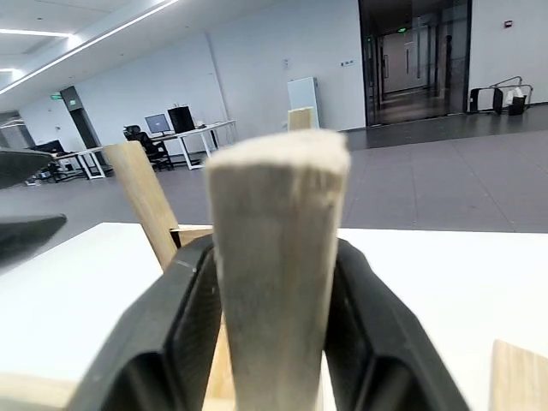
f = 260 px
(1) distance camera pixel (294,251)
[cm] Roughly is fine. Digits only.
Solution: 6
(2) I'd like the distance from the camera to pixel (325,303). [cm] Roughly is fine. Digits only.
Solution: 6
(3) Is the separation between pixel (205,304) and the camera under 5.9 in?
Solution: yes
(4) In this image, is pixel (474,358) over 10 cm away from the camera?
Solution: yes
